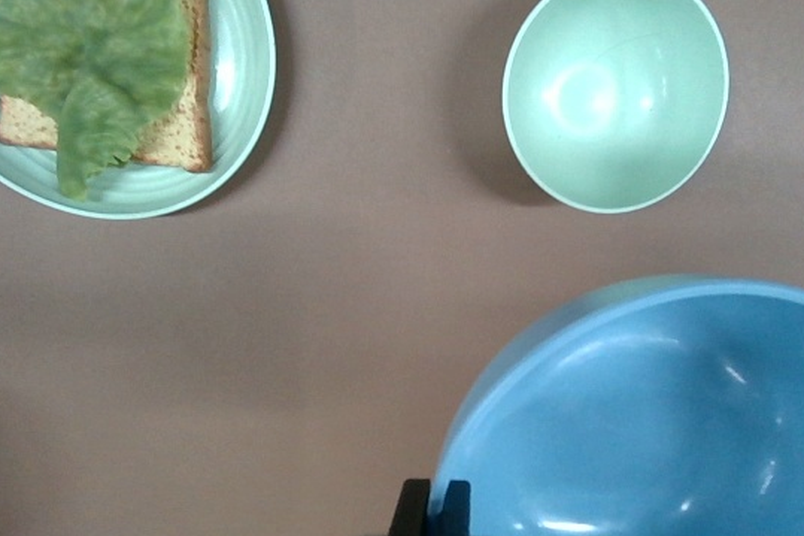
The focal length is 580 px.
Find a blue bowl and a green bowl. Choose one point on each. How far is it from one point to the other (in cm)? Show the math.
Blue bowl: pixel (707, 439), depth ≈ 18.9 cm
Green bowl: pixel (618, 63), depth ≈ 36.8 cm
Difference in the image plane ≈ 20.2 cm
Depth difference = 36.8 - 18.9 = 17.9 cm
Total distance = sqrt(difference in the image plane^2 + depth difference^2) = sqrt(20.2^2 + 17.9^2) = 27.0 cm
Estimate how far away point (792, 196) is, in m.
0.421
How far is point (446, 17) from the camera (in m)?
0.360
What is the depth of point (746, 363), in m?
0.174
